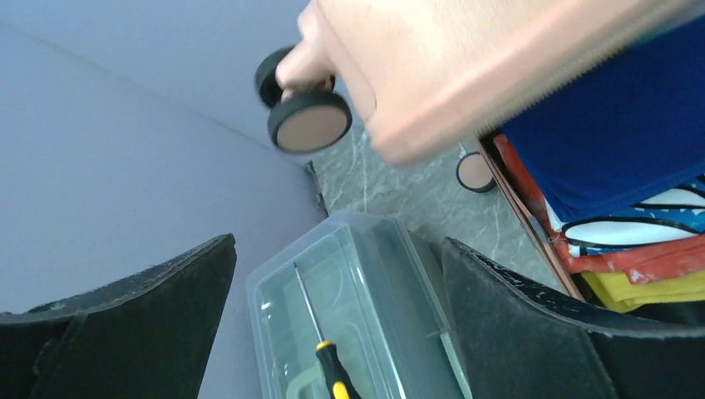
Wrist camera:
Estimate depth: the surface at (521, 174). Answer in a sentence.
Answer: The distance from the camera to the surface at (521, 174) comes out to 15.6in.
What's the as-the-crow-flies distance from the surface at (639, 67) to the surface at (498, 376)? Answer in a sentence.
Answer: A straight line from the surface at (639, 67) to the surface at (498, 376) would be 16.1in long.
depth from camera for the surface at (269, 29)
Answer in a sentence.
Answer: The surface at (269, 29) lies at roughly 20.8in from the camera.
